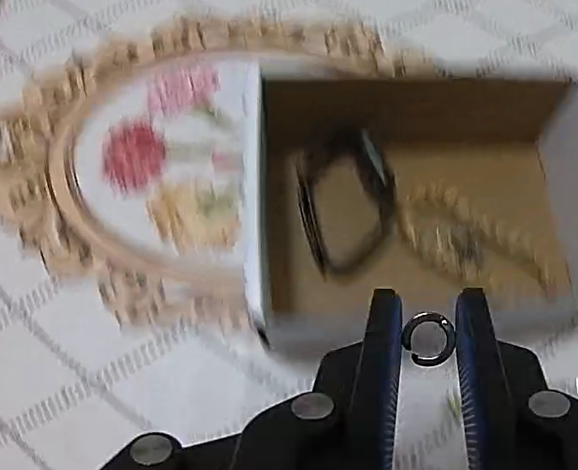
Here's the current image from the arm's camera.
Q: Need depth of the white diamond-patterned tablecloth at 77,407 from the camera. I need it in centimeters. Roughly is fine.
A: Its depth is about 26 cm.
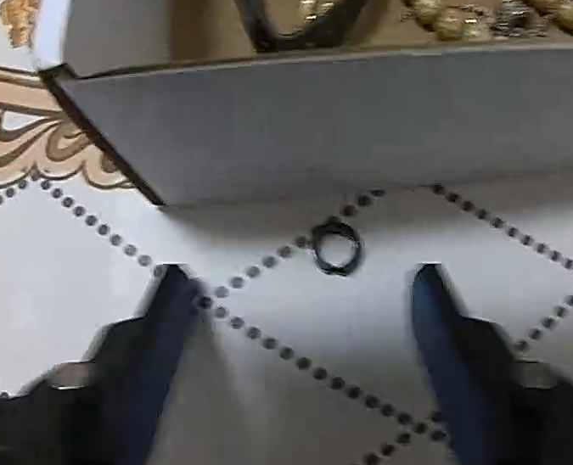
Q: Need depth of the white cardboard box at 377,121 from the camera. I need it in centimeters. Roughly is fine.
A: Its depth is about 9 cm.
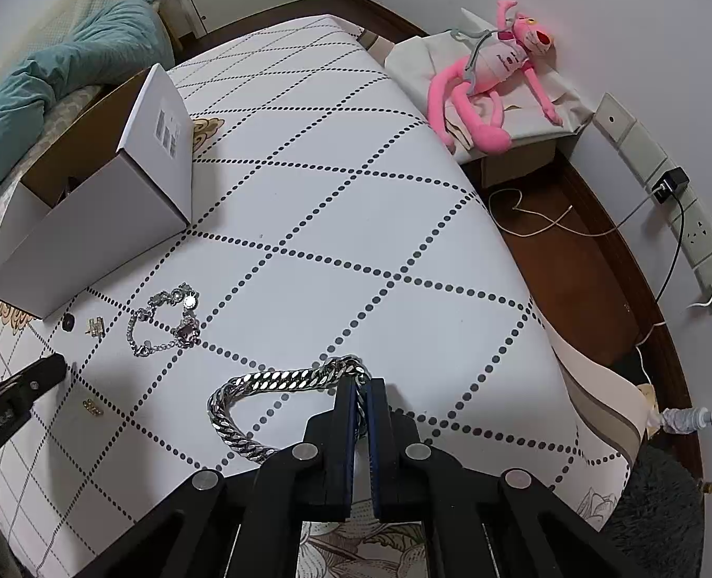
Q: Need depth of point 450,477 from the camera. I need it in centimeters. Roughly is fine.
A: Its depth is about 6 cm.
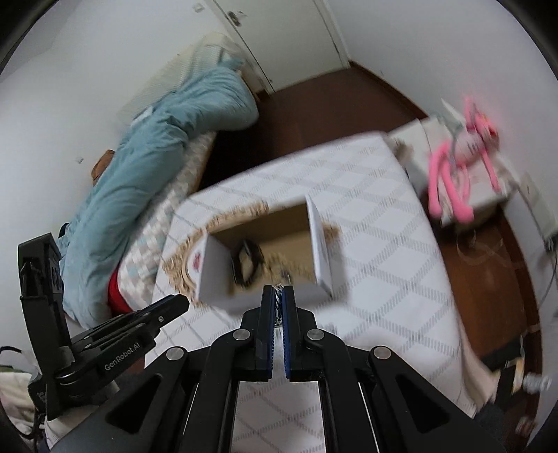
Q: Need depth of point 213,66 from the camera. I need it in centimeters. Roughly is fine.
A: Its depth is about 148 cm.
